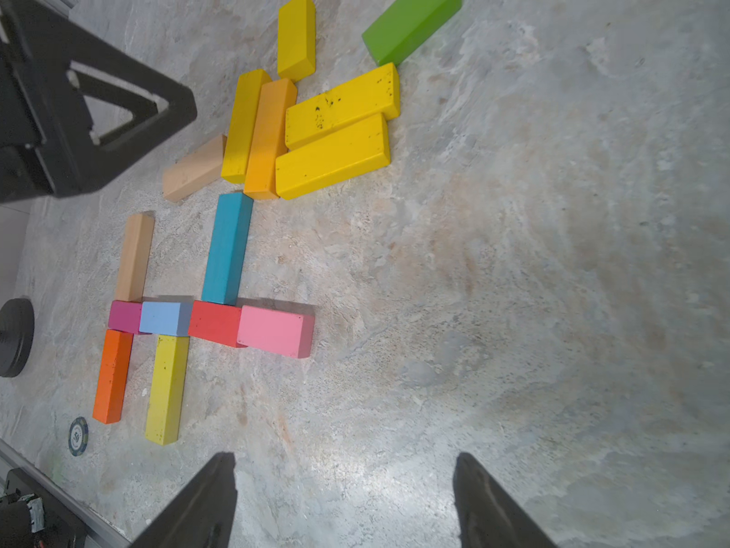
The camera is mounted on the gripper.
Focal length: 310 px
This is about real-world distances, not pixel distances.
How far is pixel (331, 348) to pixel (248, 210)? Approx. 137 mm.
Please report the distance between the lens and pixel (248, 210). Approx. 265 mm.
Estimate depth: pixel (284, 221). Approx. 252 mm.
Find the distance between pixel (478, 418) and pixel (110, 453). Approx. 373 mm.
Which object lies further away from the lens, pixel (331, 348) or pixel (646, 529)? Pixel (331, 348).
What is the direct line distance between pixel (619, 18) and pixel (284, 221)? Approx. 229 mm.
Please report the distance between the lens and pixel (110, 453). Approx. 298 mm.
